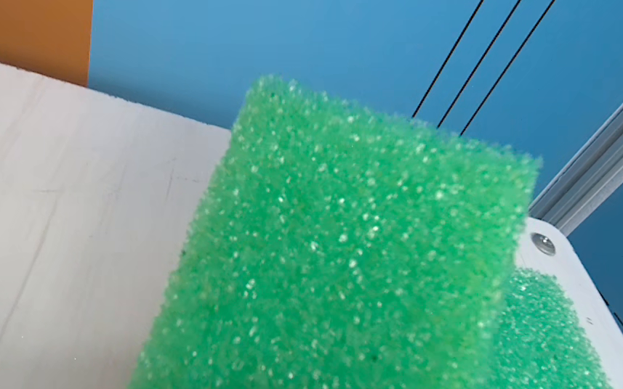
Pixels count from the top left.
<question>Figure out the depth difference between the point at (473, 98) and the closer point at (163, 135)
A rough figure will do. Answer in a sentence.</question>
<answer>Relative to the camera, the point at (473, 98) is deeper than the point at (163, 135) by 0.34 metres.</answer>
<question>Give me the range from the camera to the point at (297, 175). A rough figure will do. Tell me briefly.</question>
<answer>The point at (297, 175) sits 0.10 metres from the camera.</answer>
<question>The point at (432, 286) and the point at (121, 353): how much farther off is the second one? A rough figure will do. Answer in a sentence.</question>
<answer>The point at (121, 353) is farther from the camera than the point at (432, 286) by 0.03 metres.</answer>
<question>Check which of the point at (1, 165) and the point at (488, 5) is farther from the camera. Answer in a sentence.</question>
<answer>Of the point at (1, 165) and the point at (488, 5), the more distant from the viewpoint is the point at (488, 5).</answer>
